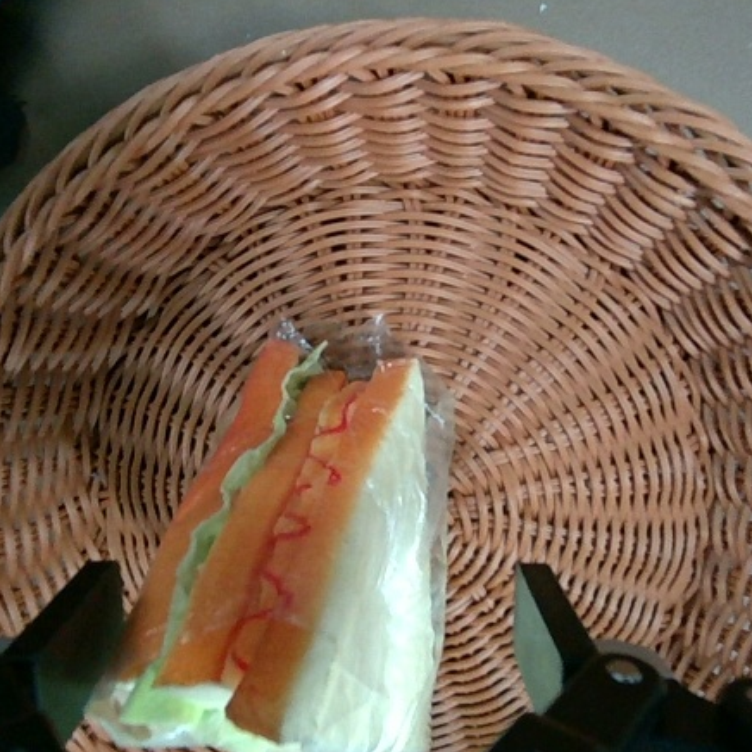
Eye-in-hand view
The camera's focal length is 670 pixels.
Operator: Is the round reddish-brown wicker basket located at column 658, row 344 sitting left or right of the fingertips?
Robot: Right.
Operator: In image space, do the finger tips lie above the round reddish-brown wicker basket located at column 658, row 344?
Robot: No.
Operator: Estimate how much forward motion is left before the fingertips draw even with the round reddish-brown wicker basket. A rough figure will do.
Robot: About 0.07 metres.
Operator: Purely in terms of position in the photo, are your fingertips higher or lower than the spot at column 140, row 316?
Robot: Lower.
